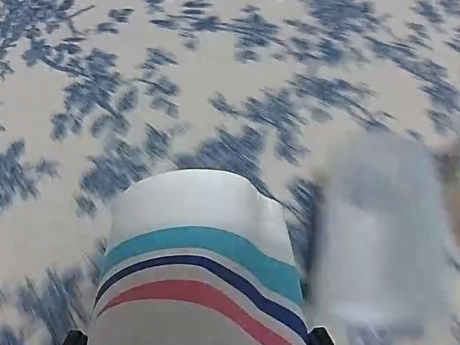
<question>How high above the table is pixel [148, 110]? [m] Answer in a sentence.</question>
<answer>Relative to the table, the height of pixel [148, 110] is 0.000m.</answer>
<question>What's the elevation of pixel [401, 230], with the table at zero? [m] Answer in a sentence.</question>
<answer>Pixel [401, 230] is 0.022m above the table.</answer>
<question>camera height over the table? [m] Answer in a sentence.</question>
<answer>The lens's height over the table is 0.187m.</answer>
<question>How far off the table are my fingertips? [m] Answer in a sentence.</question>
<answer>The fingertips are 0.055m off the table.</answer>
